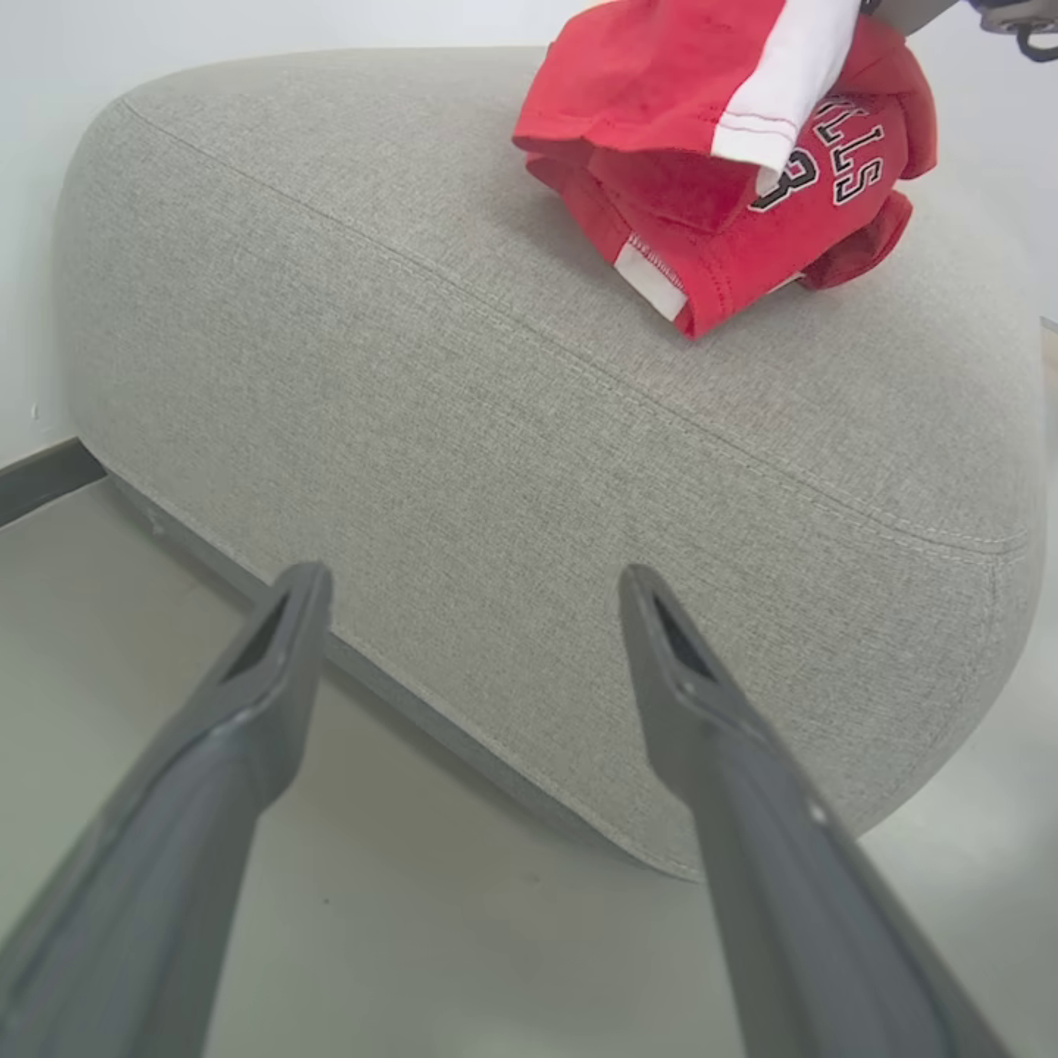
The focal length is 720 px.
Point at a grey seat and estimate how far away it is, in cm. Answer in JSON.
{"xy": [432, 382], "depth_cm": 31.6}
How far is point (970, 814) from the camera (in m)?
0.583
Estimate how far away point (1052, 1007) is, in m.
0.480
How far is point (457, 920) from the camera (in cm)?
43.7
